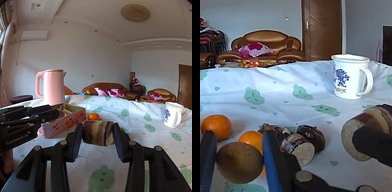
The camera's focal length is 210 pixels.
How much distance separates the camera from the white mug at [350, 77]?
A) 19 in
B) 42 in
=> A
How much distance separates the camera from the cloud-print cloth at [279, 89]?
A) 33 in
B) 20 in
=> B
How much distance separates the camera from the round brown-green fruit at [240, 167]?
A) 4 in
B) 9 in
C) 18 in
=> A
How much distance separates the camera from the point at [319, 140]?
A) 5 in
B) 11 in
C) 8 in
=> B
